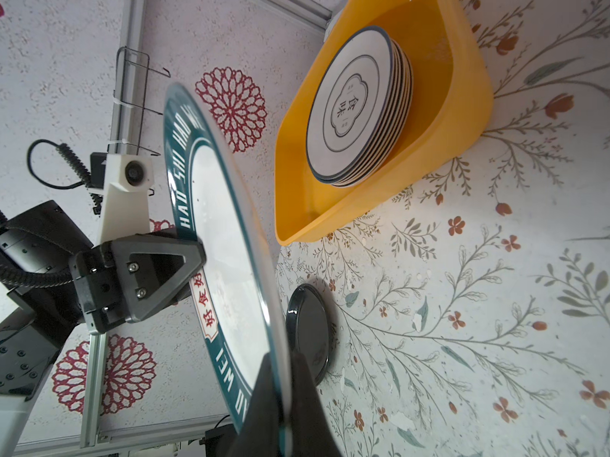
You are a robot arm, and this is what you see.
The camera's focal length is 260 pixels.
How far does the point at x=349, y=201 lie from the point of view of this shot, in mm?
Approximately 281 millimetres
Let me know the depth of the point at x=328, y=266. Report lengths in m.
Approximately 0.430 metres
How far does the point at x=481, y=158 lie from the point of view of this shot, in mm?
Approximately 236 millimetres
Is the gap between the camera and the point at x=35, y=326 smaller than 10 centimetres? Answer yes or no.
No
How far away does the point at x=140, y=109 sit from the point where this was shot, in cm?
Approximately 46.8 centimetres
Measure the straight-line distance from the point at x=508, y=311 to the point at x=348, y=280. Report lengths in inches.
Approximately 7.7 inches
